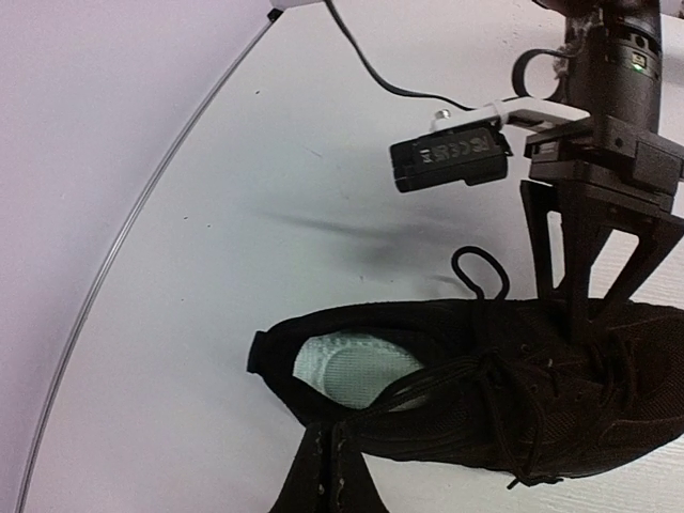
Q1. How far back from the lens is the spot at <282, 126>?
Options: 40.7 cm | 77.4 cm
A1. 40.7 cm

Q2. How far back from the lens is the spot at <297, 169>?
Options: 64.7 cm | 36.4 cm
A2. 36.4 cm

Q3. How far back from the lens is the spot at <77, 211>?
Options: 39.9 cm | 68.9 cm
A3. 39.9 cm

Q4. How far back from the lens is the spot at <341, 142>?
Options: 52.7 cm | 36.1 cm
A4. 36.1 cm

